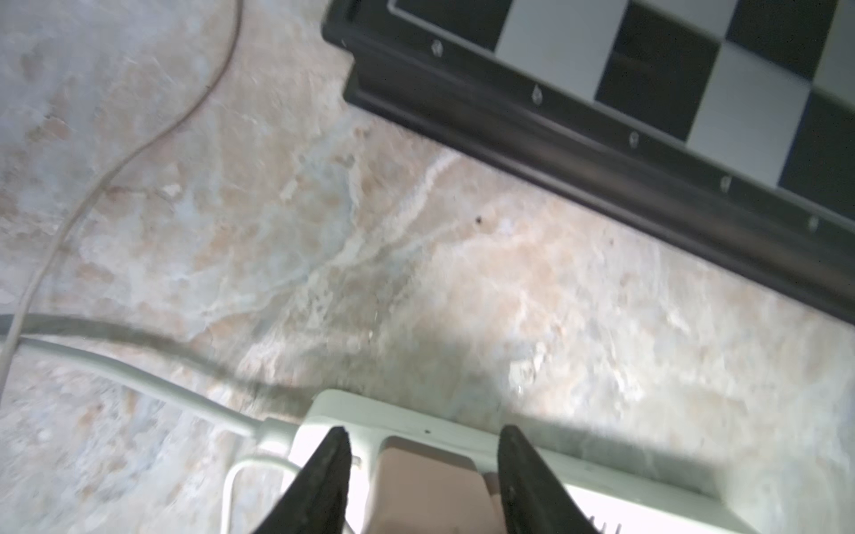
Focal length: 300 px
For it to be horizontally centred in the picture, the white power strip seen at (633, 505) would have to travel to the left.
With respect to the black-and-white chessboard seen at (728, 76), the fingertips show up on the left side of the frame.
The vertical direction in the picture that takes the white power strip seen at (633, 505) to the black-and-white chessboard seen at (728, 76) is up.
